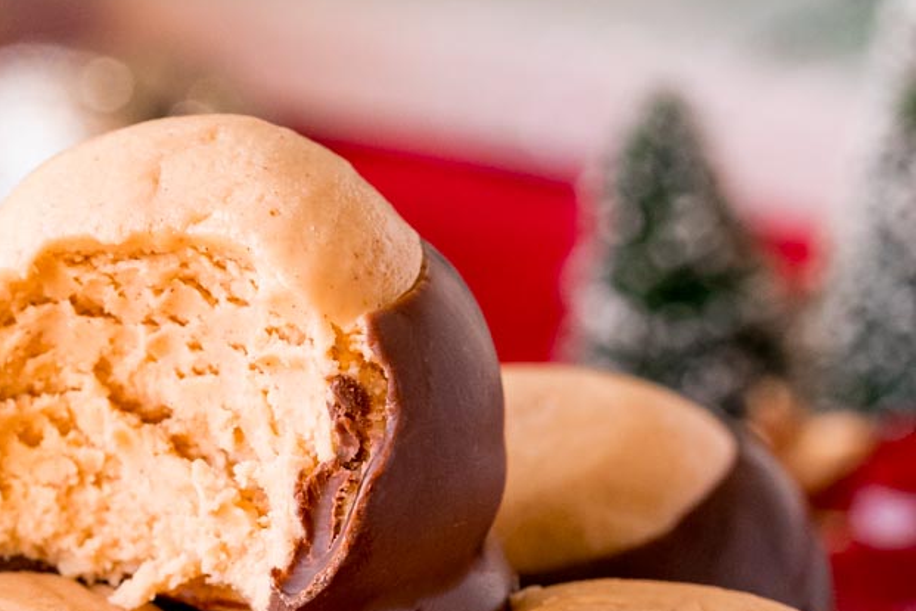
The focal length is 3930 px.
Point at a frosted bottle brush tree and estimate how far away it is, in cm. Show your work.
Location: (676, 270)
Endpoints: (640, 108), (717, 408)
Size in pixels = √((717 - 640)² + (408 - 108)²) = 310 px
Real size ≈ 2.5 cm
Distance = focal length × real size / size in pixels = 3930 × 2.5 / 310 = 31.7 cm
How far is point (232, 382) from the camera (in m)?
0.214
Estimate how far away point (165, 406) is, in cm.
21.6
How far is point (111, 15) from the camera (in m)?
0.446
